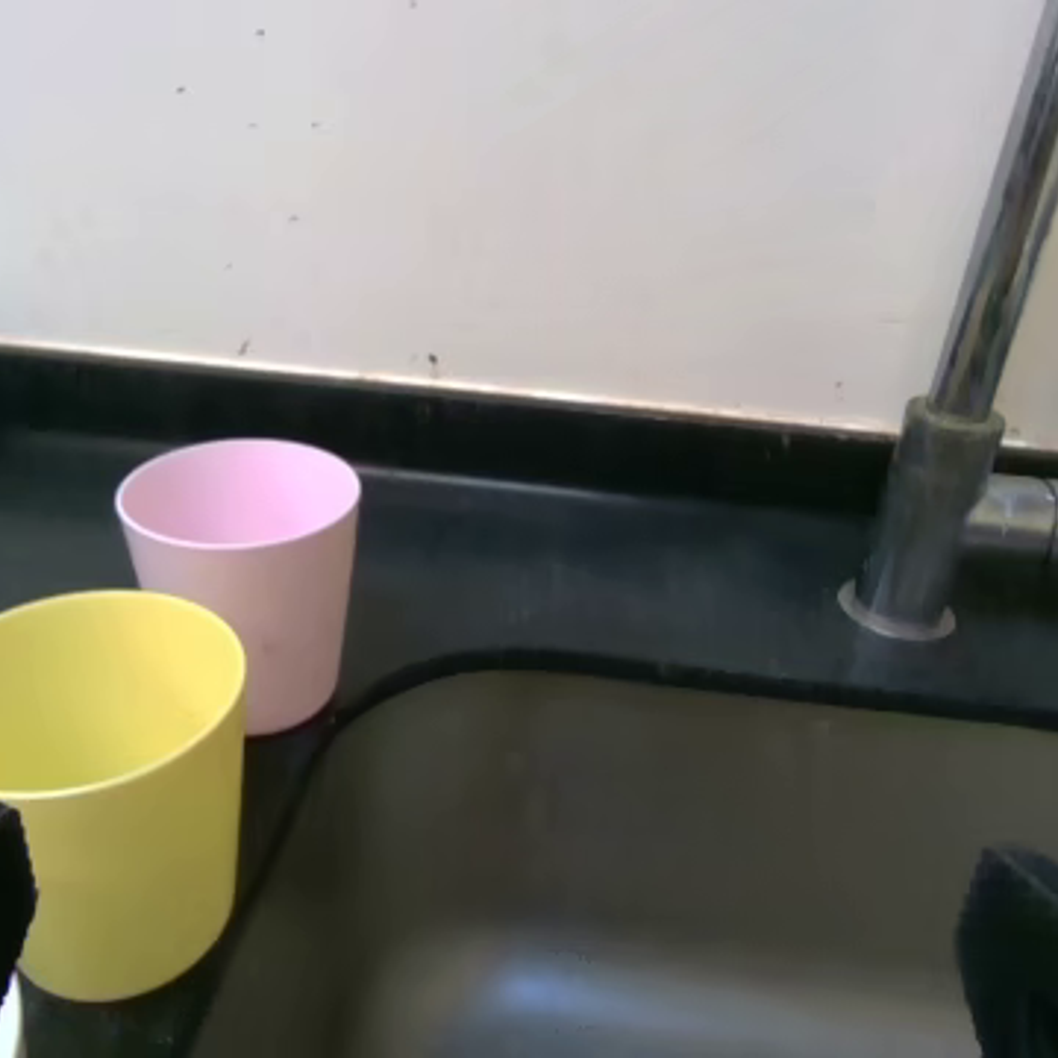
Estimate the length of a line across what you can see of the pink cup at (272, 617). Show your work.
True size ≈ 10.1 cm
Edges: (223, 443), (302, 720)
Apparent size = sqrt((302 - 223)^2 + (720 - 443)^2) = 288 px
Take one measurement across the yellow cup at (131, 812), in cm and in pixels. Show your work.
True size ≈ 10.2 cm
Edges: (22, 607), (205, 949)
Apparent size = sqrt((205 - 22)^2 + (949 - 607)^2) = 388 px
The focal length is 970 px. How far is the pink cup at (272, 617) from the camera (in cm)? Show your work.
Distance from the camera = focal length * true size / apparent size = 970 * 10.1 / 288 = 34.0 cm
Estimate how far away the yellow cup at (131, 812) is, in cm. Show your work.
Distance from the camera = focal length * true size / apparent size = 970 * 10.2 / 388 = 25.5 cm
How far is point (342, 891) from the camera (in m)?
0.355
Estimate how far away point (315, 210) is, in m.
0.485
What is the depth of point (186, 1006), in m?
0.242
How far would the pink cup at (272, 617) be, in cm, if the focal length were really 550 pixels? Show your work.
Distance from the camera = focal length * true size / apparent size = 550 * 10.1 / 288 = 19.3 cm
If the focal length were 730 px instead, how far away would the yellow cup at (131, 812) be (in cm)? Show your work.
Distance from the camera = focal length * true size / apparent size = 730 * 10.2 / 388 = 19.2 cm
